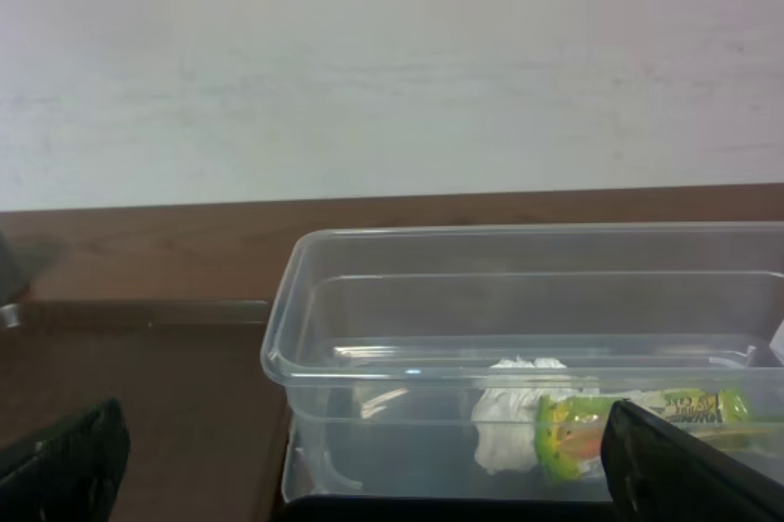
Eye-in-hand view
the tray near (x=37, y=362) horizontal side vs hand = left
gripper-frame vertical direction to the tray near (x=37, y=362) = down
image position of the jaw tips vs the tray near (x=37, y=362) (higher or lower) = lower
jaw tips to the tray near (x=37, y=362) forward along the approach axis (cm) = 23.9
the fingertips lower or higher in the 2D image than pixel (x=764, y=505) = higher
